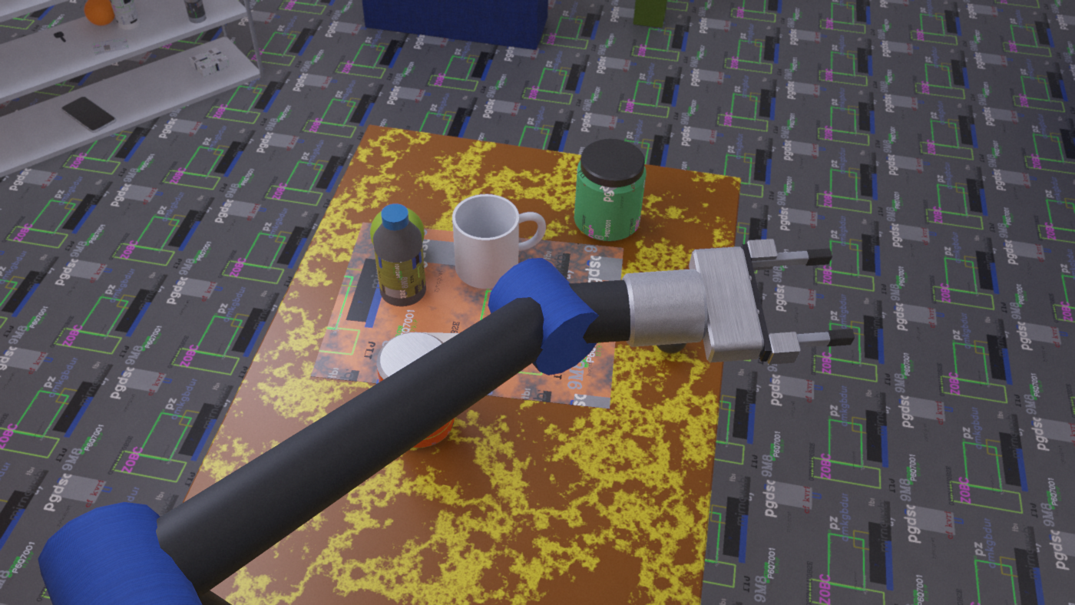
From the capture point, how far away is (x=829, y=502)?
205.9 centimetres

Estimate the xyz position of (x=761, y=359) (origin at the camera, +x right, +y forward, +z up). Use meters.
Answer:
(0.191, 0.872, -0.049)

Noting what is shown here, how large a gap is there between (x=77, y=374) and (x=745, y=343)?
1.817 metres

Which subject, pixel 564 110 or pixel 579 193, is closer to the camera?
pixel 579 193

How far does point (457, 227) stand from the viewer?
1.190m

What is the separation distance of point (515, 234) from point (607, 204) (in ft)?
0.412

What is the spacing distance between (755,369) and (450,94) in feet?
4.048

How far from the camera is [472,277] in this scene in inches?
48.38

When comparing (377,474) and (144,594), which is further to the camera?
(377,474)

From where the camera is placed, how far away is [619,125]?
9.372 ft

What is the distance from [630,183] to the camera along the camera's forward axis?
1232 mm

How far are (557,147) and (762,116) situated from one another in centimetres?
60.1

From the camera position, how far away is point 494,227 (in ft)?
4.150

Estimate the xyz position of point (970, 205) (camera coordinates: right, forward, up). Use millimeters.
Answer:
(1130, 2666, 253)

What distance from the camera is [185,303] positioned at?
7.803ft

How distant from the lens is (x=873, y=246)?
2554mm

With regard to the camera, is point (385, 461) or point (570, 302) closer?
point (385, 461)
